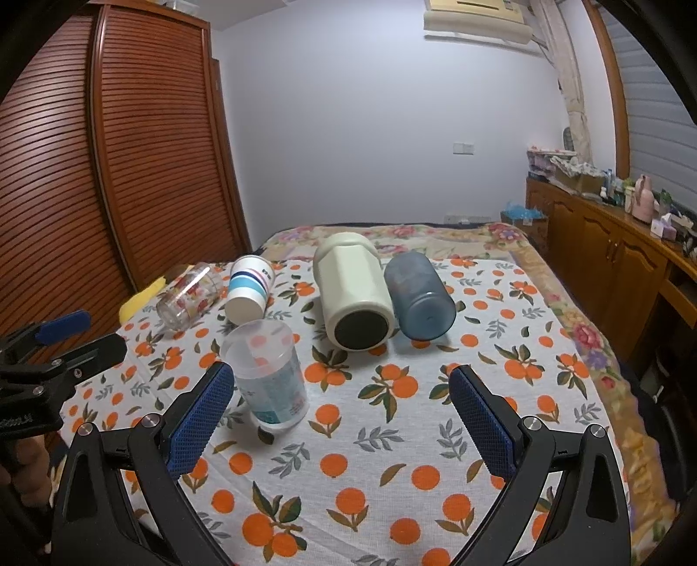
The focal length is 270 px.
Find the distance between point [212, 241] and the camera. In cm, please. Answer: About 119.1 cm
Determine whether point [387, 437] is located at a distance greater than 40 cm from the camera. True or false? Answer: False
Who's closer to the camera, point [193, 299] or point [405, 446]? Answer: Point [405, 446]
